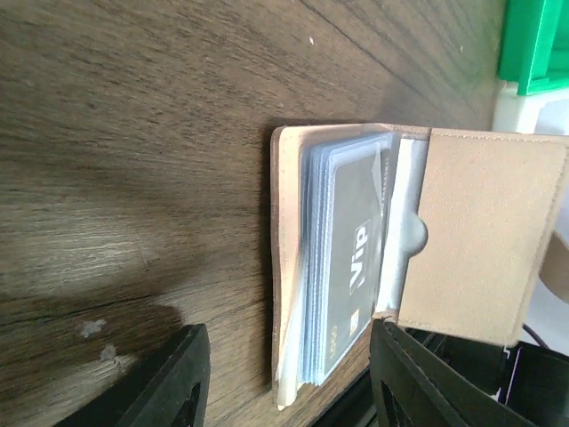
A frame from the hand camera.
> The dark credit card at pixel 351,258, left or right of the fingertips, and how much? Give it in millimetres.
Right: 24 mm.
